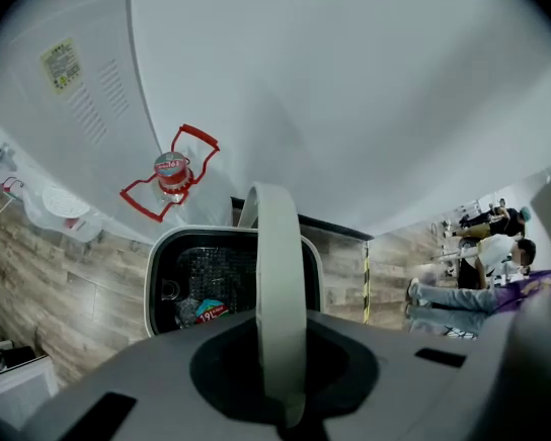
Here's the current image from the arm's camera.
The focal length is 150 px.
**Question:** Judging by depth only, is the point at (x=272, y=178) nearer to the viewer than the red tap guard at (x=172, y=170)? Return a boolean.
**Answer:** false

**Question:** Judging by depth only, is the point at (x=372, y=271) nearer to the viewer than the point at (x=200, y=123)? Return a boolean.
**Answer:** false

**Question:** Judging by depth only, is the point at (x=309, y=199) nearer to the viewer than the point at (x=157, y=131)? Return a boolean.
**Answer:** false

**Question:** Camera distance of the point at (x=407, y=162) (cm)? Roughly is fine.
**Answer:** approx. 36 centimeters

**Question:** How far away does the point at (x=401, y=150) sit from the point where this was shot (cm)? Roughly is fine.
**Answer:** approx. 33 centimeters

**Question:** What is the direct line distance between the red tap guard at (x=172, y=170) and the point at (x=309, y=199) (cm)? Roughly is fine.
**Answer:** approx. 53 centimeters

